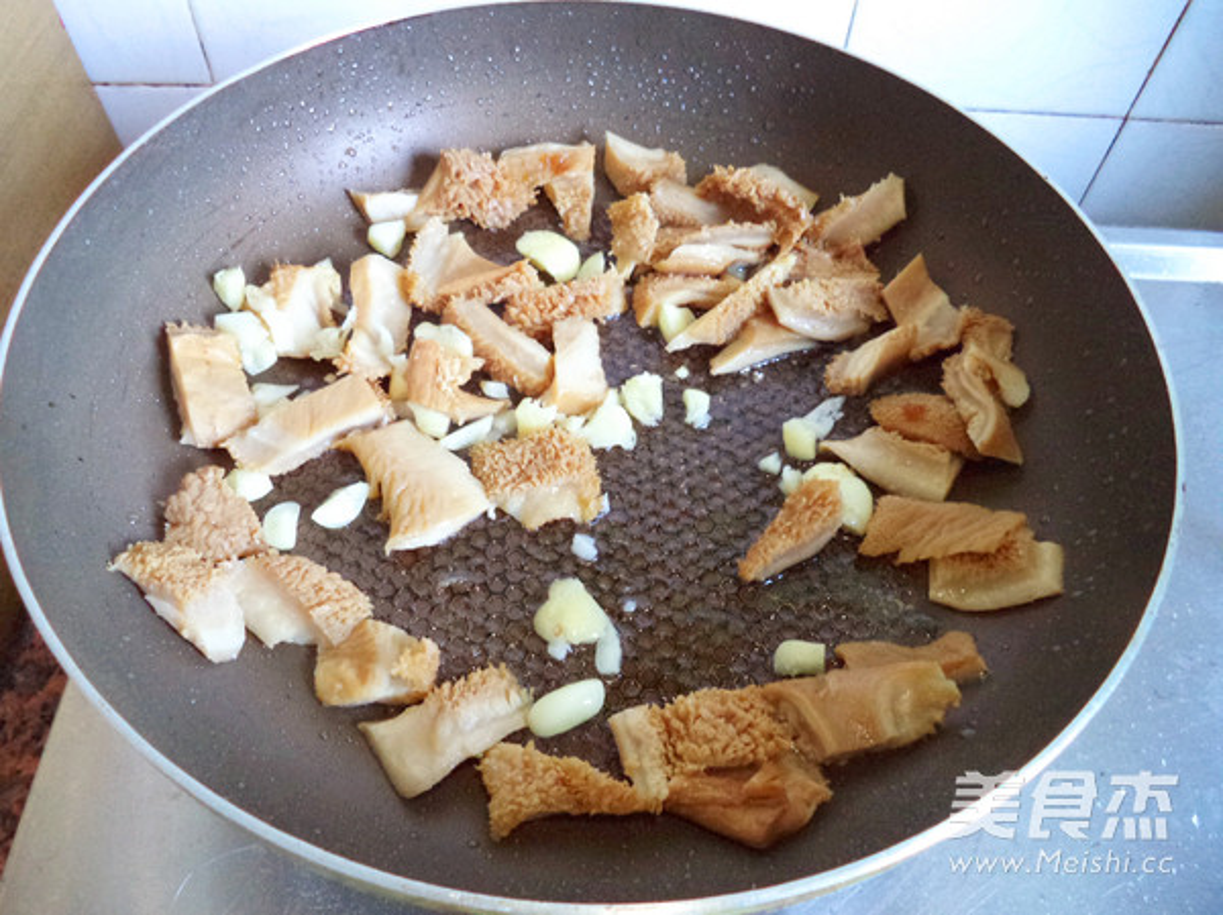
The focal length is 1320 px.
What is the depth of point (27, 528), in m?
0.322
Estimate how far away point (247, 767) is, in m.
0.317
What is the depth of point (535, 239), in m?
0.433
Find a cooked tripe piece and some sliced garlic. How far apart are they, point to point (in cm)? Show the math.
Cooked tripe piece: pixel (863, 708), depth ≈ 32.0 cm
Sliced garlic: pixel (565, 708), depth ≈ 33.5 cm
Difference across the image ≈ 7.3 cm
Depth difference = 33.5 − 32.0 = 1.5 cm
Distance = √(difference across the image² + depth difference²) = √(7.3² + 1.5²) = 7.5 cm
